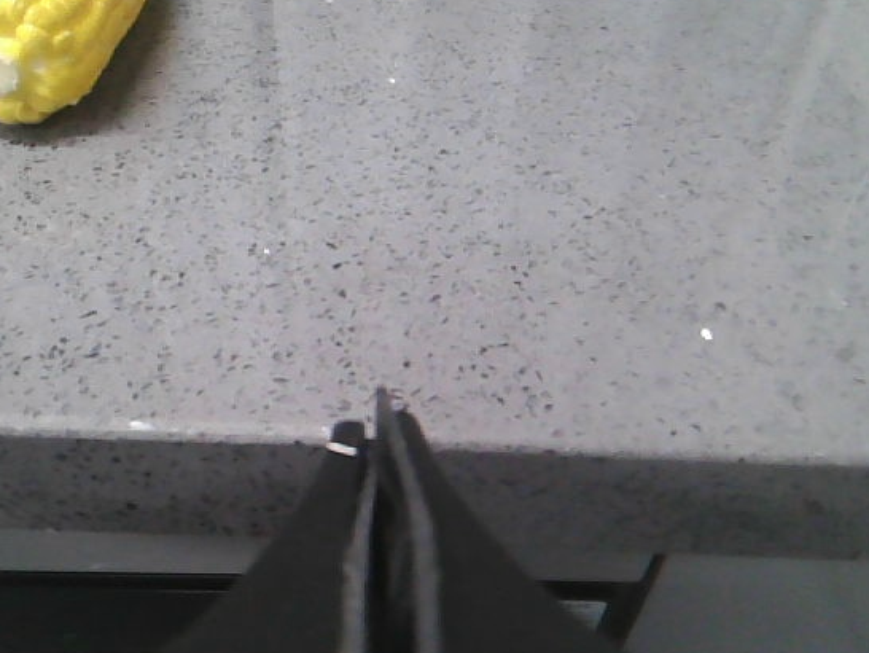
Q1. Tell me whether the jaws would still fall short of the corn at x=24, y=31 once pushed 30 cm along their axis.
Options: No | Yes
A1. No

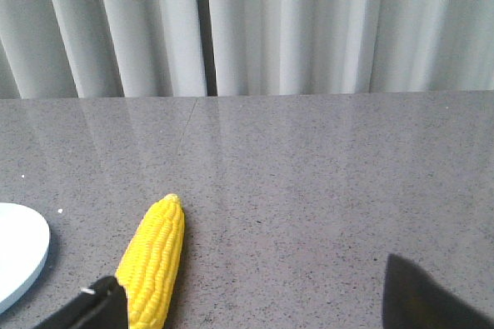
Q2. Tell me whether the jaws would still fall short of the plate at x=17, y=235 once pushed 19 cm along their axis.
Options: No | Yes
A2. Yes

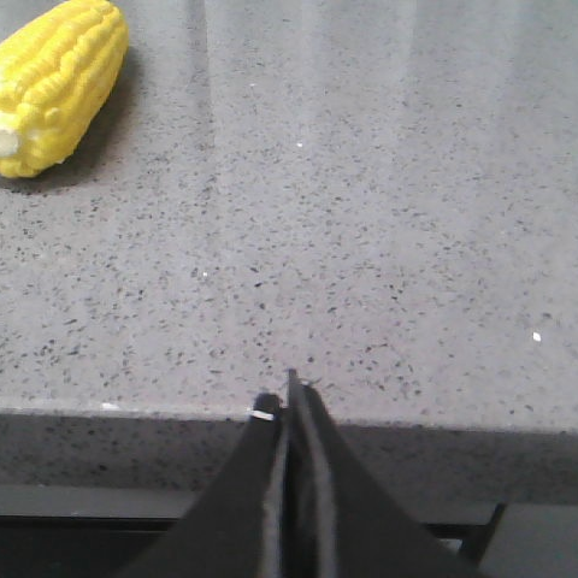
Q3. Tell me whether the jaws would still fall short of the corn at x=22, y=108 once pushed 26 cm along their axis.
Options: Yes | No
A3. No

